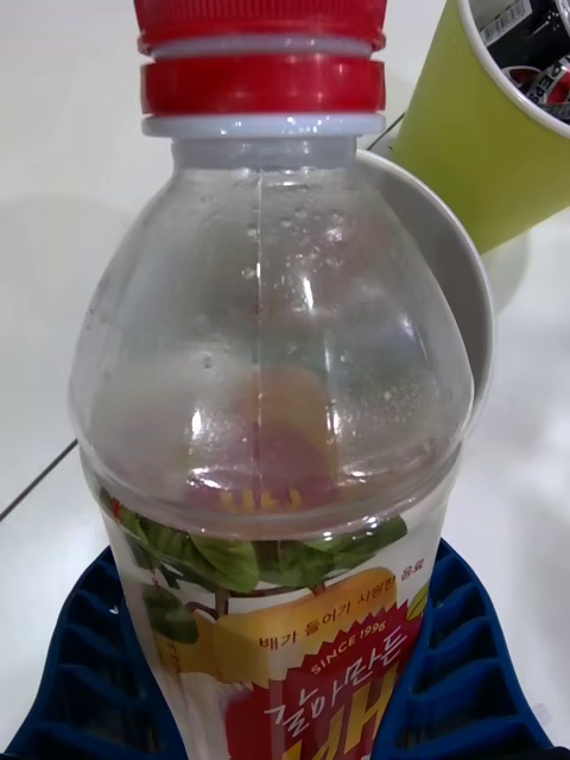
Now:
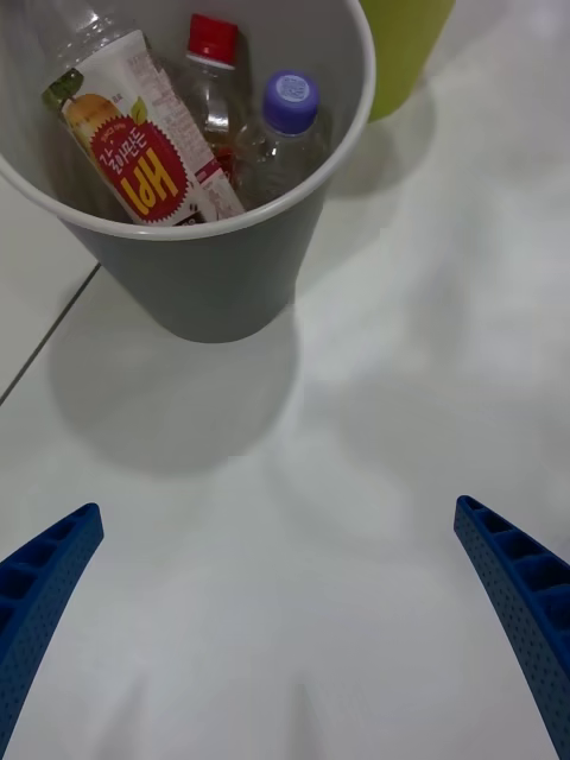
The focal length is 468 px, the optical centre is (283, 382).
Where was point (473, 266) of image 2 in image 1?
[513, 426]
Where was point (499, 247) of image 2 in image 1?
[542, 412]
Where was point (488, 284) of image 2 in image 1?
[522, 447]
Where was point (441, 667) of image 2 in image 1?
out of view
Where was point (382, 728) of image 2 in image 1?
out of view
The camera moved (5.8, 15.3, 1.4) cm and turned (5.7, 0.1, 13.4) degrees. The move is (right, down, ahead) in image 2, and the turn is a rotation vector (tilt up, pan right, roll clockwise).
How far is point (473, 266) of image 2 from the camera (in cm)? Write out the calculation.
Match in image 1: (513, 426)
Lens distortion: small
Without the rotation = (513, 426) rotated by (-5.7, -0.1, -13.4) degrees = (523, 418)
Disparity in y = 418 − 266 = 152 px
Pixels from centre = 418 − 382 = 36 px
Depth = (focal length × move down − pixels from centre × move ahead) ÷ disparity = (468 × 15.3 − 36 × 1.4) ÷ 152 = (7160.4 − 50.4) ÷ 152 = 7110 ÷ 152 = 46.8 cm
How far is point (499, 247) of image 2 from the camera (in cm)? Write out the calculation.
Match in image 1: (542, 412)
Lens distortion: small
Without the rotation = (542, 412) rotated by (-5.7, -0.1, -13.4) degrees = (548, 397)
Disparity in y = 397 − 247 = 150 px
Pixels from centre = 397 − 382 = 15 px
Depth = (focal length × move down − pixels from centre × move ahead) ÷ disparity = (468 × 15.3 − 15 × 1.4) ÷ 150 = (7160.4 − 21) ÷ 150 = 7139.4 ÷ 150 = 47.6 cm
